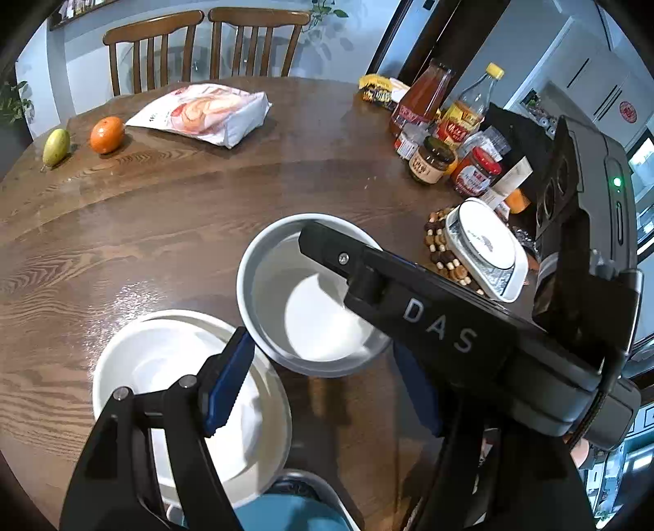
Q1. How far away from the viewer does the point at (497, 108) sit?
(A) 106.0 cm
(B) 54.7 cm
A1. (B) 54.7 cm

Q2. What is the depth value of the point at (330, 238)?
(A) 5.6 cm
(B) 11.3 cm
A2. (B) 11.3 cm

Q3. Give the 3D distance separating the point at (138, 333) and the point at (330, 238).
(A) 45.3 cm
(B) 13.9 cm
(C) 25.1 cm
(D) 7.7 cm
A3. (B) 13.9 cm

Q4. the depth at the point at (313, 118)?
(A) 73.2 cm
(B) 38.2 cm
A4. (B) 38.2 cm

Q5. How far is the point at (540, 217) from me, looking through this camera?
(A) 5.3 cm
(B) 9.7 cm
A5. (B) 9.7 cm

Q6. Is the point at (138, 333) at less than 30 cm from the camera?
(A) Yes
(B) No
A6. (A) Yes

